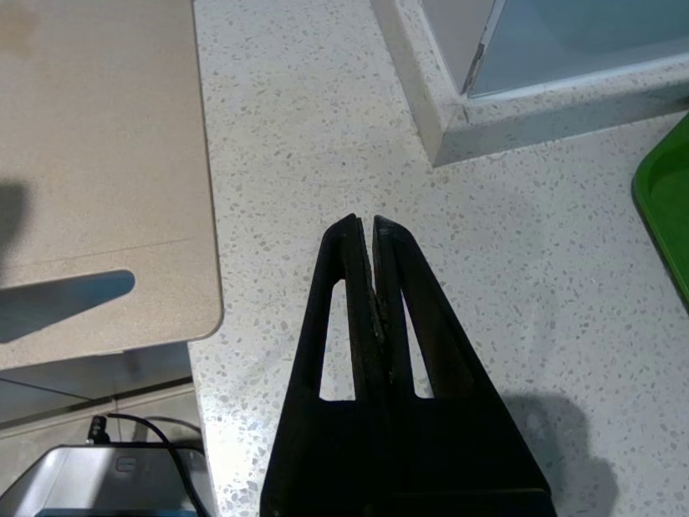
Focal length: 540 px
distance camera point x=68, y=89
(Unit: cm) It's 38.2 centimeters away.
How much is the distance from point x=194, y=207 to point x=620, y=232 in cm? They're about 28.8 centimeters apart.
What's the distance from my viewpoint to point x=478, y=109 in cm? The camera is 33.4 centimeters from point x=478, y=109.
